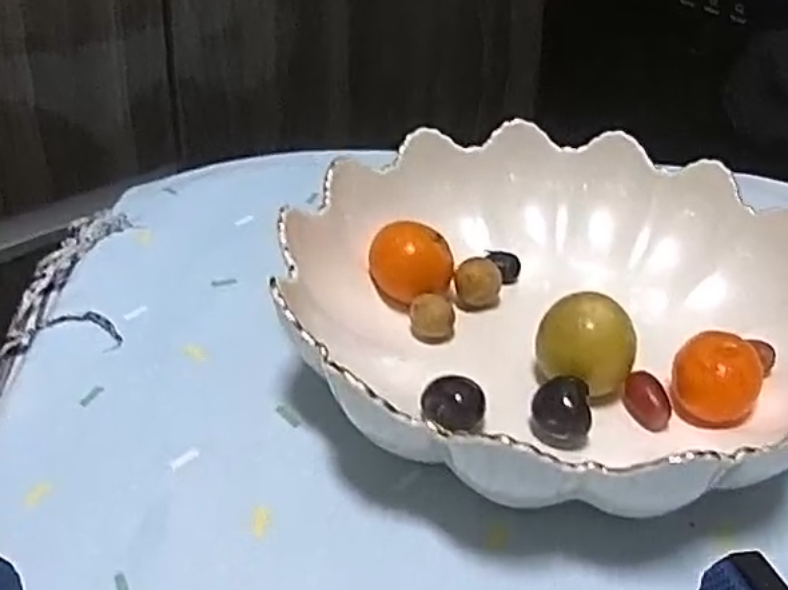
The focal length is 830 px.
**Is the green-yellow fruit at (588, 341) skinnier than 98 mm?
[A] No
[B] Yes**
[B]

**Would moving the green-yellow fruit at (588, 341) left or right bring it to the horizontal centre of the image?
[A] right
[B] left**
[B]

**Relative to the blueberry at (558, 407), where is the white scalloped dish at (671, 244) along the camera's left/right, up/down and forward/back axes?
[A] right by 94 mm, down by 82 mm, forward by 104 mm
[B] left by 94 mm, up by 82 mm, forward by 104 mm
[C] left by 94 mm, down by 82 mm, forward by 104 mm
[D] right by 94 mm, up by 82 mm, forward by 104 mm**
[D]

**For moving the green-yellow fruit at (588, 341) to the white scalloped dish at (671, 244), state the direction in the image: up or down.
[A] up
[B] down**
[A]

